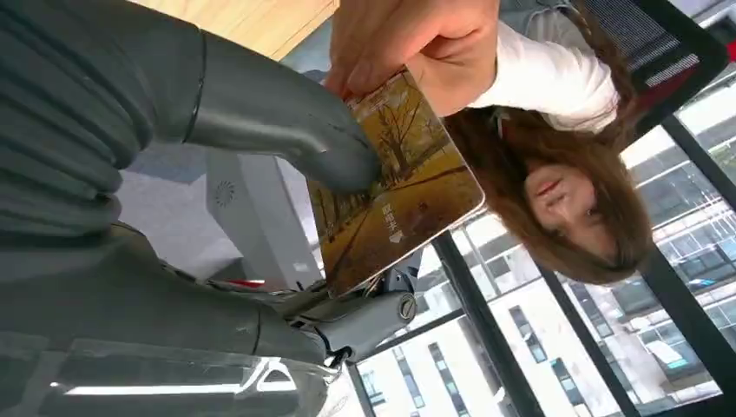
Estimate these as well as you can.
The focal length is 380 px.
Estimate how far from the lens the spot at pixel 445,317 is. (in centimetres)
336
Compute the depth of the spot at pixel 546,390 in camera coordinates. (in centimetres)
285
How far apart, point to point, are the spot at pixel 513,325 and the spot at pixel 445,317 in centimetres?
58
